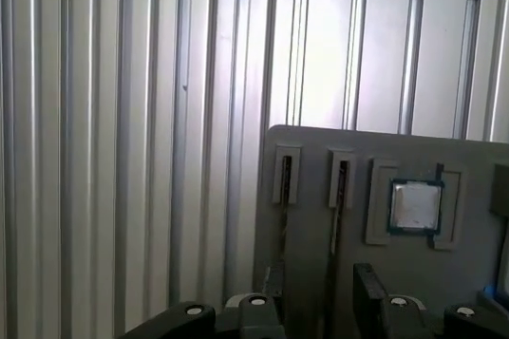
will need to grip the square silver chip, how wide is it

approx. 3.2 cm

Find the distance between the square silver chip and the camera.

approx. 24.7 cm

